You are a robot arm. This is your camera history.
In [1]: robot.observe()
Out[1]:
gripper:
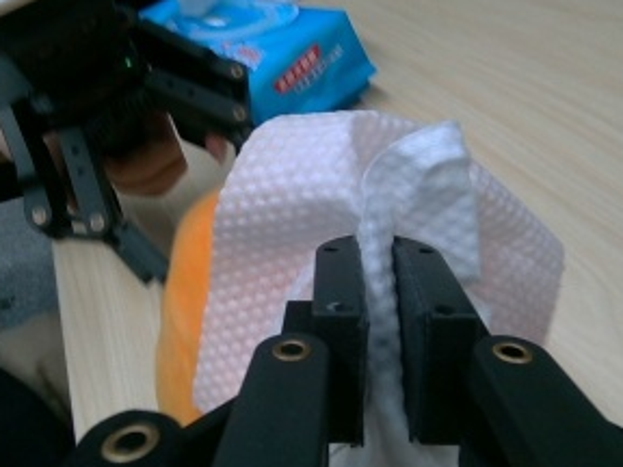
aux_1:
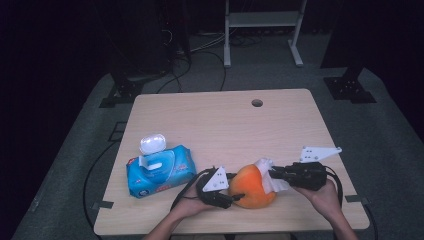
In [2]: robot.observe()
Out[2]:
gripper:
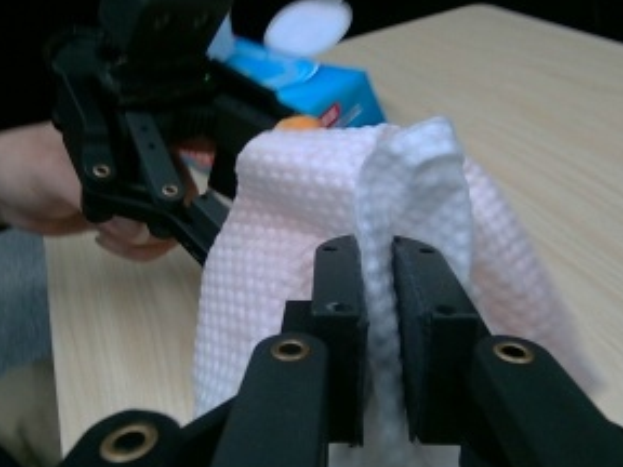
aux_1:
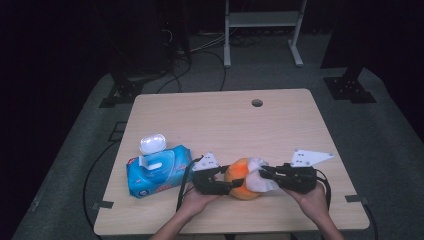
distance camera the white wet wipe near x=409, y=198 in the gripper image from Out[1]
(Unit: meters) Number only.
0.111

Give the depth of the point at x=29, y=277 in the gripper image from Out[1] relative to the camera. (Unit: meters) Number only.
1.362

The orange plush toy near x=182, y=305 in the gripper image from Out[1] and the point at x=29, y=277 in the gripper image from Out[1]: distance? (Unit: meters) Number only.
1.437

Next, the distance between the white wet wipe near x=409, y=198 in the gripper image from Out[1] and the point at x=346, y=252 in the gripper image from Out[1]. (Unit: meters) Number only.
0.027

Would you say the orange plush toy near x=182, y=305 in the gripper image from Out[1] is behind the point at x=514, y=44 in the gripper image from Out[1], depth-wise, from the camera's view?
nope

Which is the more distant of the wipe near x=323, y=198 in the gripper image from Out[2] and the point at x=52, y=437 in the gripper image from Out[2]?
point at x=52, y=437 in the gripper image from Out[2]

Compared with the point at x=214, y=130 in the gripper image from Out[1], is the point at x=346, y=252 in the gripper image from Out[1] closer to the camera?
yep

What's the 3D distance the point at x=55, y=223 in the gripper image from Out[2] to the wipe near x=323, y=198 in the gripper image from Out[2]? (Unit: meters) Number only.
0.208

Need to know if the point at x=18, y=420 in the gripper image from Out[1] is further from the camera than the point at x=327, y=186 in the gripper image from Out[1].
yep

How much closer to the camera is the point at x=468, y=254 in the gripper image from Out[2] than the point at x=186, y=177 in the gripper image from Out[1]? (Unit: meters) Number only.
0.255

